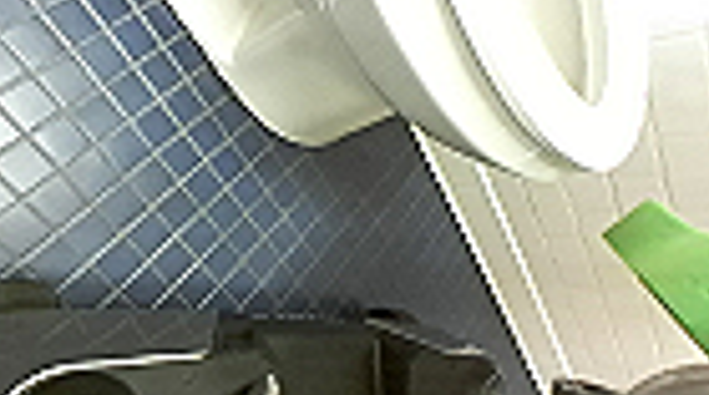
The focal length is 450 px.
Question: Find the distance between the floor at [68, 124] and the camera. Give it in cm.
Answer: ~52.9 cm

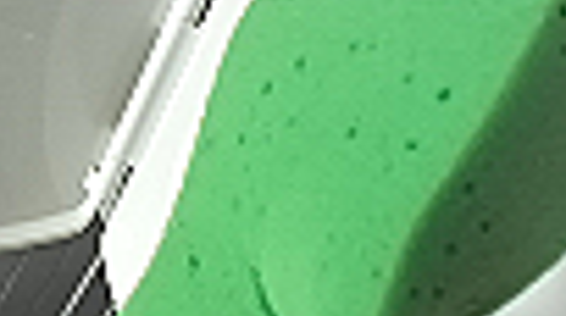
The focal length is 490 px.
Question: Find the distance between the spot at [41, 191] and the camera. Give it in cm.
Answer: ~38.3 cm

